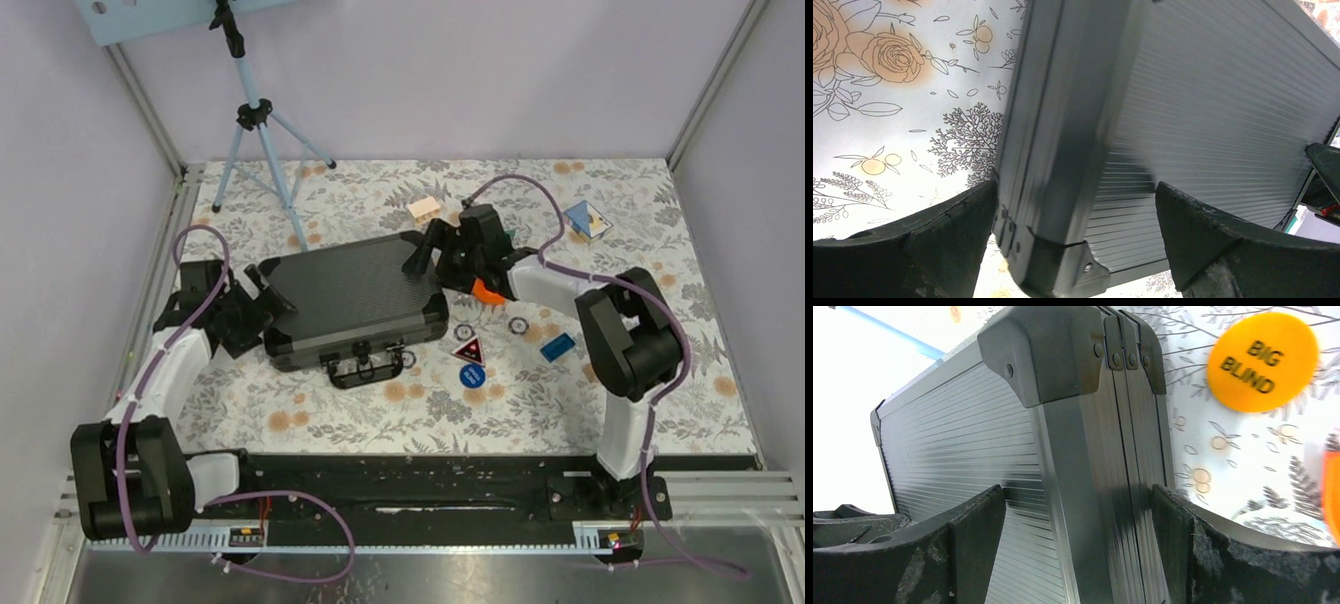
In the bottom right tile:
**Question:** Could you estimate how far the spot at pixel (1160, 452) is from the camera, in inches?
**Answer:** 6.3 inches.

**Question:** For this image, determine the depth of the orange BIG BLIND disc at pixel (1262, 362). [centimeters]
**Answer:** 13.6 centimeters.

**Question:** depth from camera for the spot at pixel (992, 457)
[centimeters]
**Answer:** 15.6 centimeters.

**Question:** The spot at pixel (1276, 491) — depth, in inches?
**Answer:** 5.7 inches.

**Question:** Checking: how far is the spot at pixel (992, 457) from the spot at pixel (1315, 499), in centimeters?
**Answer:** 17.4 centimeters.

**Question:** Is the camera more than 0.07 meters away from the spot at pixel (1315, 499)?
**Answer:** Yes.

